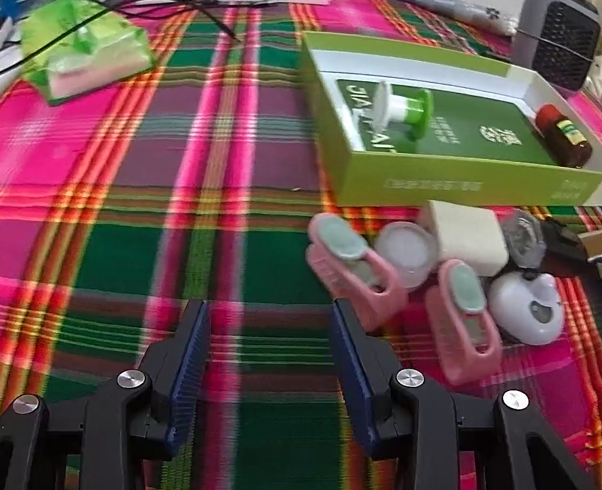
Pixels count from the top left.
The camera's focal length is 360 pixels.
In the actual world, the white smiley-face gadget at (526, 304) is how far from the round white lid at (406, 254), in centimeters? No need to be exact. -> I'd say 6 cm.
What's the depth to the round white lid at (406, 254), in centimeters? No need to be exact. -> Looks like 15 cm.
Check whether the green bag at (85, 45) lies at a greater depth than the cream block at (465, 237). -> Yes.
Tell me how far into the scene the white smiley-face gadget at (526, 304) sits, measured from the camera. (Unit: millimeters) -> That's 136 mm.
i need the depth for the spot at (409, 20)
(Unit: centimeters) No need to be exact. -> Its depth is about 40 cm.
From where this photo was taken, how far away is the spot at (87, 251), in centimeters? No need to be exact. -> I'd say 15 cm.
